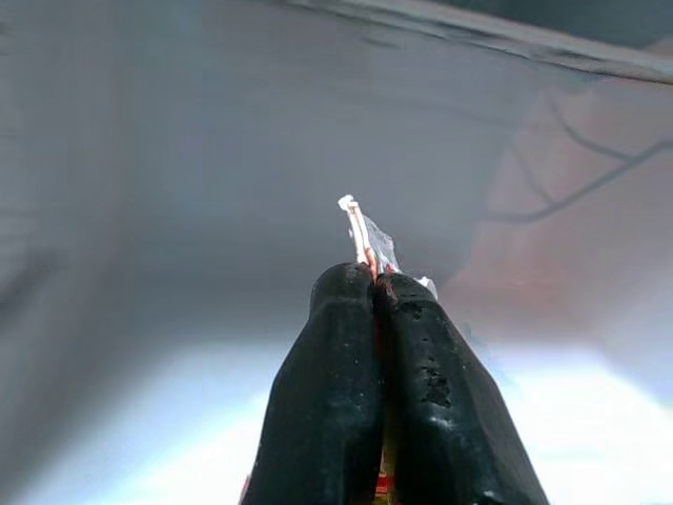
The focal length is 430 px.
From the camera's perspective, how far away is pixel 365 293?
0.082 meters

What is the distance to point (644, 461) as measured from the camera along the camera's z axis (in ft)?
0.820

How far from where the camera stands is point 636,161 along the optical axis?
0.314 metres

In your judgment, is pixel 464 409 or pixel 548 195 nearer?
pixel 464 409

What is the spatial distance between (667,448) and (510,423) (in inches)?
11.30

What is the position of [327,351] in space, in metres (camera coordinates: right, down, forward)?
(-0.001, 0.015, 0.064)

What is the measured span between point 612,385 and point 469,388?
0.309 metres

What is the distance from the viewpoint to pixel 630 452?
0.832ft

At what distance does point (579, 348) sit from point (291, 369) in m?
0.329

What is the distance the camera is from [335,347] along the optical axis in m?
0.064

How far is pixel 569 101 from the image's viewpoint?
1.059 feet

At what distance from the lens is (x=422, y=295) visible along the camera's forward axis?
8.0 cm

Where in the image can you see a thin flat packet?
[365, 230]

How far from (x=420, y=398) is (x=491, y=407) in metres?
0.010

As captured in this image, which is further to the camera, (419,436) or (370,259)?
(370,259)

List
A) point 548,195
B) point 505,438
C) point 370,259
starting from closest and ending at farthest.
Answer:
point 505,438, point 370,259, point 548,195

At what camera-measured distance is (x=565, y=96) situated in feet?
1.053

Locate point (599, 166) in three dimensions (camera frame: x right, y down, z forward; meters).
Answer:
(0.210, -0.066, 0.333)
